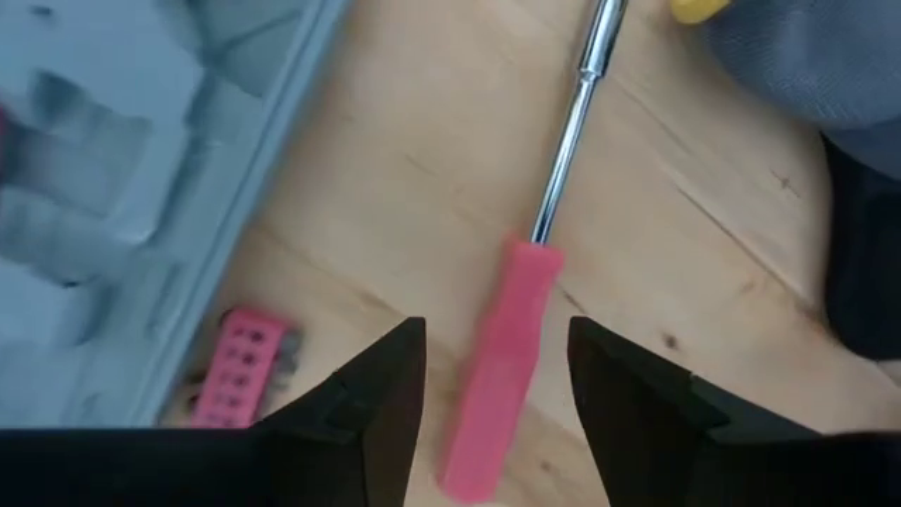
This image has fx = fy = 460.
To point right at the pink-handled screwdriver at (504, 358), I need to shift 0 inches to the right and 1 inch down.
The pink-handled screwdriver at (504, 358) has a depth from the camera of 6 inches.
